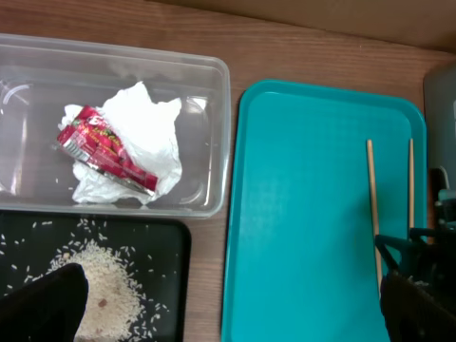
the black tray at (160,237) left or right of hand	left
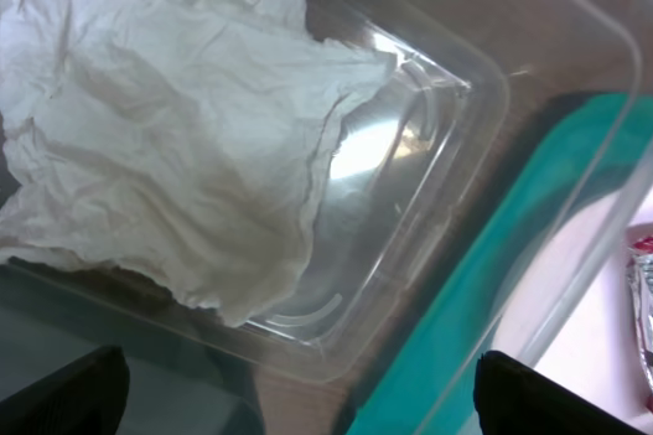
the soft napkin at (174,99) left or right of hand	left
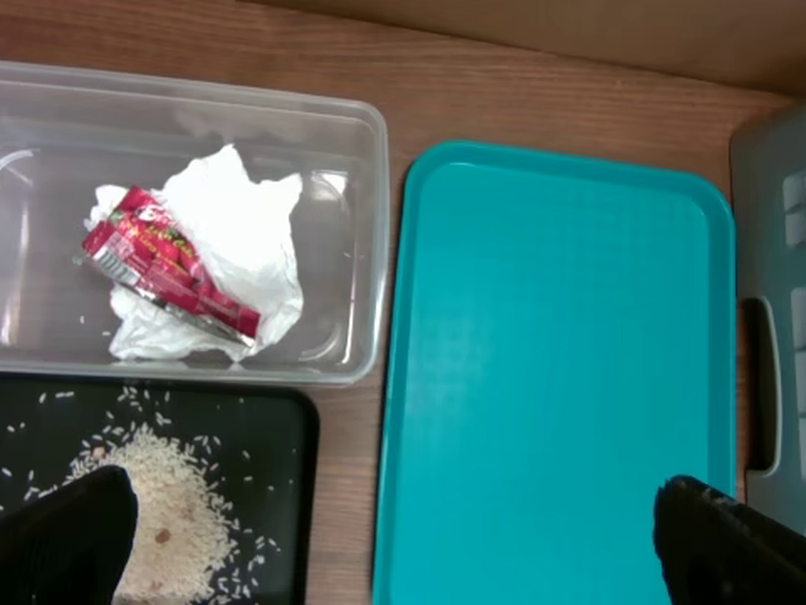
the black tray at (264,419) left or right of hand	left
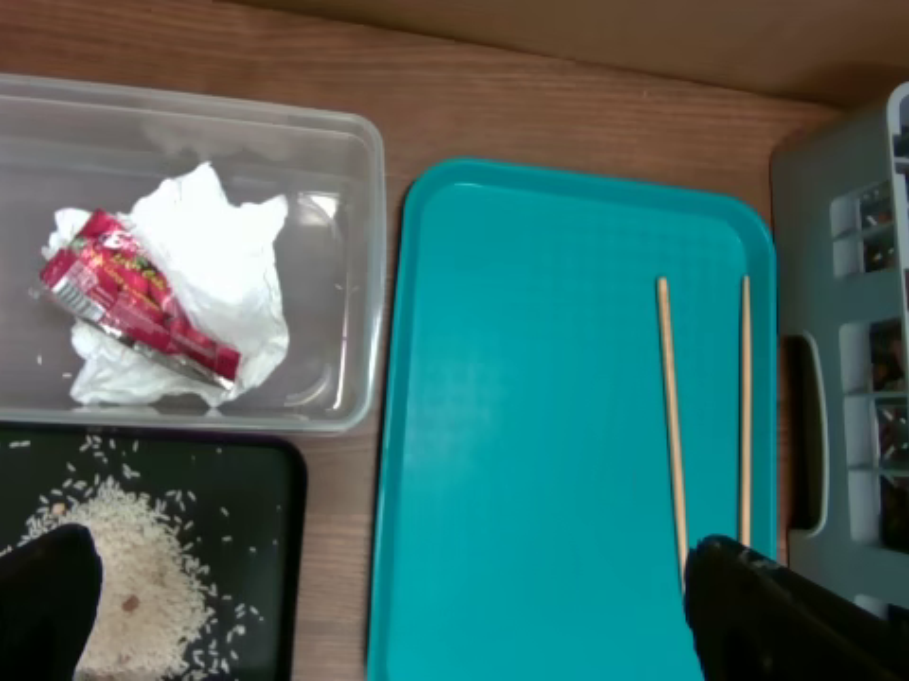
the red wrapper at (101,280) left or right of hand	left
